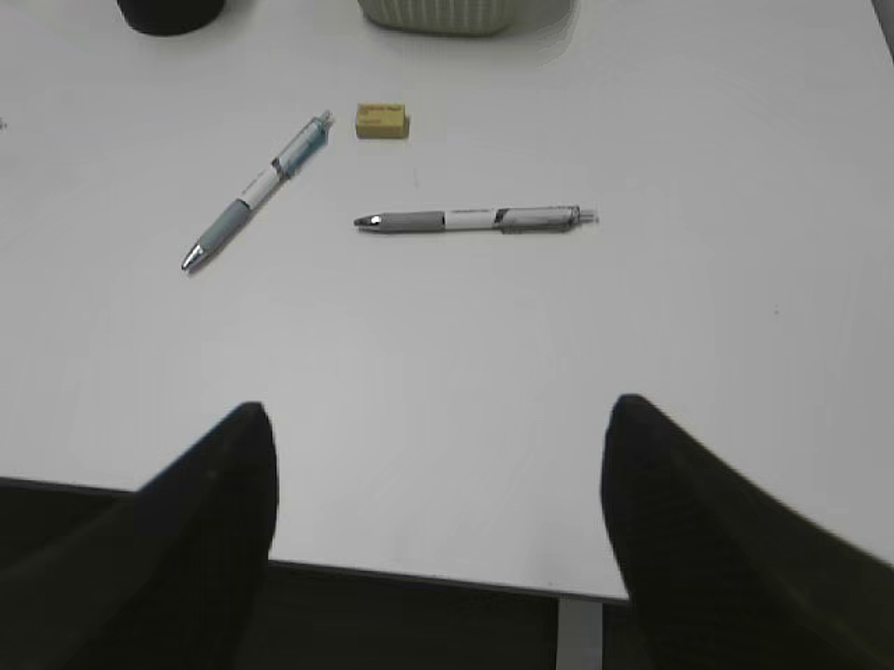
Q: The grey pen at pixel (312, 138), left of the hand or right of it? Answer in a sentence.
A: Horizontally, the grey pen at pixel (312, 138) is offset from the gripper to the left.
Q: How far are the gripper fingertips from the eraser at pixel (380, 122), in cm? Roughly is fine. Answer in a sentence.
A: The separation between the fingertips and the eraser at pixel (380, 122) measures 36 cm.
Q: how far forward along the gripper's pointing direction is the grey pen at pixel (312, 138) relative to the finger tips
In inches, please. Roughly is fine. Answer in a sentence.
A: Measured along the approach axis, the fingertips are short of the grey pen at pixel (312, 138) by 14 in.
